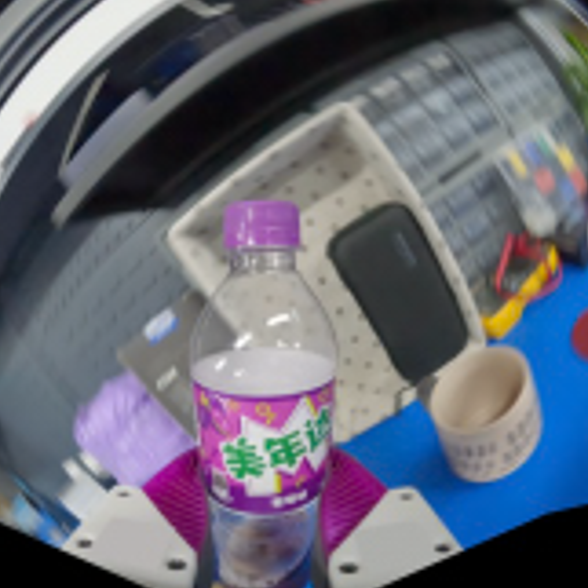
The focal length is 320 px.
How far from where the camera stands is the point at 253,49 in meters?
0.241

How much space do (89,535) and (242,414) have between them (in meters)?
0.063

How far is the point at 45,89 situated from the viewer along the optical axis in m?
0.346

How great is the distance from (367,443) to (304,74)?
56.1 cm

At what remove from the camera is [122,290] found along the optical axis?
2.001 feet

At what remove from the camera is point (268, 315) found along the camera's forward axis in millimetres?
97

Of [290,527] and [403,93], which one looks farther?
[403,93]

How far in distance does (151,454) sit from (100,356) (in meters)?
0.356

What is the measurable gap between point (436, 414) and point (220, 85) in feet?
1.230

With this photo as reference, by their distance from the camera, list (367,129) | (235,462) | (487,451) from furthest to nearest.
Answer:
(367,129) → (487,451) → (235,462)

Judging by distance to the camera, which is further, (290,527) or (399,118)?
(399,118)

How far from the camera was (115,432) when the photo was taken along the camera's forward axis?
1.323ft

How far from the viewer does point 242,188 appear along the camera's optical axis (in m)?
0.342

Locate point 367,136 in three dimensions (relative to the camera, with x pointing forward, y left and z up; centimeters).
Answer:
(30.3, -8.0, 16.6)

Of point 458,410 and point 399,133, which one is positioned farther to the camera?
point 399,133

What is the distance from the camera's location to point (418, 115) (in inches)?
14.95

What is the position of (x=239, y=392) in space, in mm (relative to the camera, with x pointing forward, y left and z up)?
(91, 16, -29)

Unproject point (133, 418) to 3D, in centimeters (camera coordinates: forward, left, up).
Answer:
(40.8, 23.8, -18.4)

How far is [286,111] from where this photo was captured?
517 millimetres

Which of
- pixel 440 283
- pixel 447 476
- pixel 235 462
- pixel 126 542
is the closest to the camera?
pixel 126 542

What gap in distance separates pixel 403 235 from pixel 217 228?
0.750ft

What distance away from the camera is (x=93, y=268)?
1.958 ft

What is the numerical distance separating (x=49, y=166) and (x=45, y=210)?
0.166 metres
